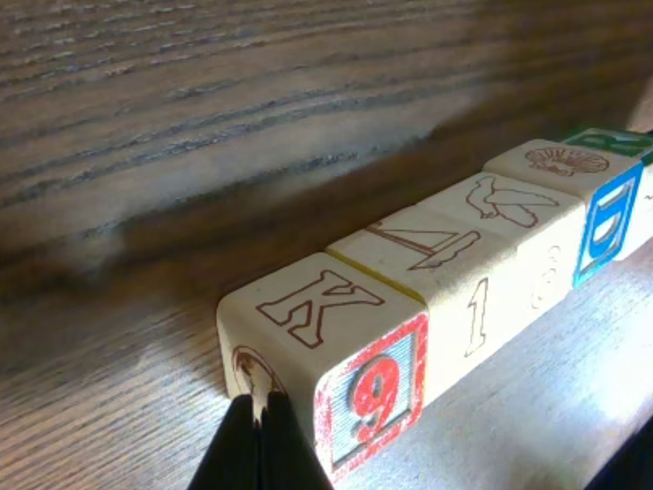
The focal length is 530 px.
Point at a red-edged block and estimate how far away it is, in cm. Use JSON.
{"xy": [369, 395], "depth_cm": 9.3}
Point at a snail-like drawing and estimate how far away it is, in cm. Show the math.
Location: (560, 160)
Edges: (529, 161), (606, 161)
Size in the image = 606 - 529 = 77 px
Actual size ~ 2.0 cm
Distance = focal length * actual size / size in the image = 530 * 2.0 / 77 = 13.8 cm
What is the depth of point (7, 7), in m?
0.069
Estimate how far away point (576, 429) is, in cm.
30.9
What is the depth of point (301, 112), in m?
0.104
